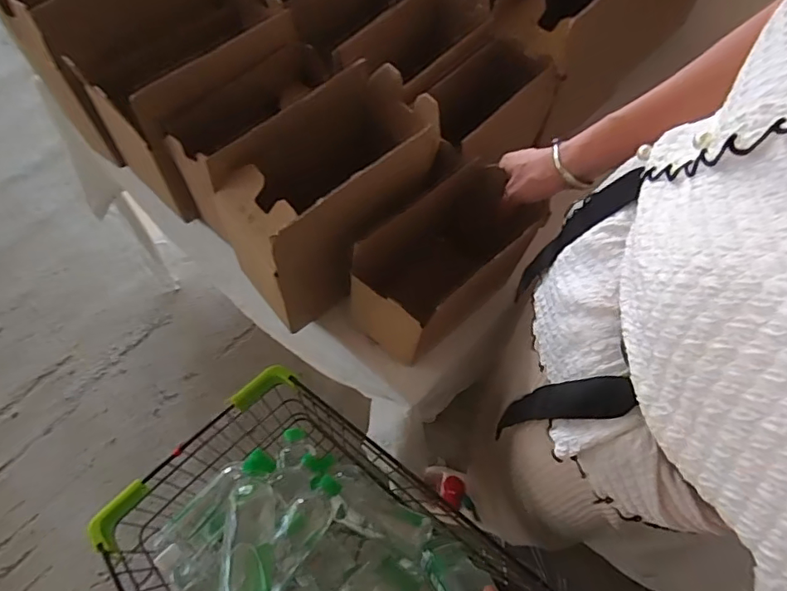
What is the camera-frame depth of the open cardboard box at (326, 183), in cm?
66.1
